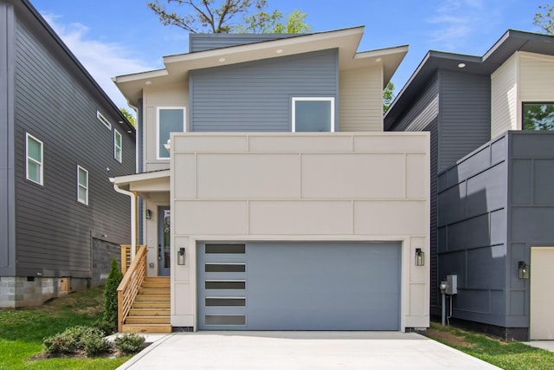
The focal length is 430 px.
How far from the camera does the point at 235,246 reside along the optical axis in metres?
9.18

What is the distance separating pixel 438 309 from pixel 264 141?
696 centimetres

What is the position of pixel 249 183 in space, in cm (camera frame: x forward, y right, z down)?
(910, -57, -4)

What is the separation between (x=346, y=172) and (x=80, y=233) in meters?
10.1

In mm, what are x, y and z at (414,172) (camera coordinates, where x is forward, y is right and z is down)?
(9133, 2893, -274)

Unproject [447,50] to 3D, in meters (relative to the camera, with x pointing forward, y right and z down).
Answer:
(11.34, 4.45, -3.51)

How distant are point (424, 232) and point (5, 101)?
33.4 ft

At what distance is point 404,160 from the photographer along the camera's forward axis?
360 inches

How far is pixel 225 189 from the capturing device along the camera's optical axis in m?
9.09

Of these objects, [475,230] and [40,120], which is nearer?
[475,230]

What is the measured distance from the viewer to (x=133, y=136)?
71.4 ft

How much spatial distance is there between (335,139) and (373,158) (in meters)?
0.89

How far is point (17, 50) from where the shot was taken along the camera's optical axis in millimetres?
10805

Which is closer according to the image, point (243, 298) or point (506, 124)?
point (243, 298)

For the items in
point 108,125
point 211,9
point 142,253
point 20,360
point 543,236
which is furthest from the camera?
point 211,9

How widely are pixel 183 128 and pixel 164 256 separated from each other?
3.37 metres

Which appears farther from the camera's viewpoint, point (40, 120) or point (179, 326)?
point (40, 120)

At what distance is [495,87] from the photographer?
11.8m

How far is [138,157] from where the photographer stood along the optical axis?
11.9 metres

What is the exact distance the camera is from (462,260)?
34.7 ft

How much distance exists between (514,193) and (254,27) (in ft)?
59.1

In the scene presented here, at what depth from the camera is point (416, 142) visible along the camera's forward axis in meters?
9.16

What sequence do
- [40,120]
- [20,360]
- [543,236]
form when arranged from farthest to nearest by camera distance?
[40,120] → [543,236] → [20,360]
